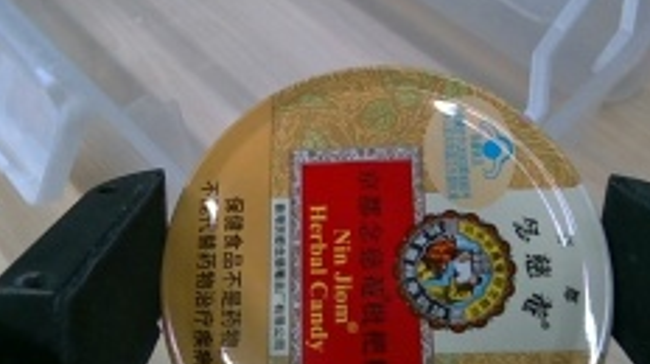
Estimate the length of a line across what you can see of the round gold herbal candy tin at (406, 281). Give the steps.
Actual size ≈ 6.3 cm
Endpoints: (163, 281), (609, 281)
Size in pixels = 609 - 163 = 446 px
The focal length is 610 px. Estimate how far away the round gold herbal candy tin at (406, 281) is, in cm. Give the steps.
Distance = focal length × actual size / size in pixels = 610 × 6.3 / 446 = 8.6 cm
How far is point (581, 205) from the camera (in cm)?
8.8
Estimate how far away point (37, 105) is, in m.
0.226
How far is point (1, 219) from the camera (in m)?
0.287
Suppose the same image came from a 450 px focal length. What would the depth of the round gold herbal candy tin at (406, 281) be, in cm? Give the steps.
Distance = focal length × actual size / size in pixels = 450 × 6.3 / 446 = 6.4 cm
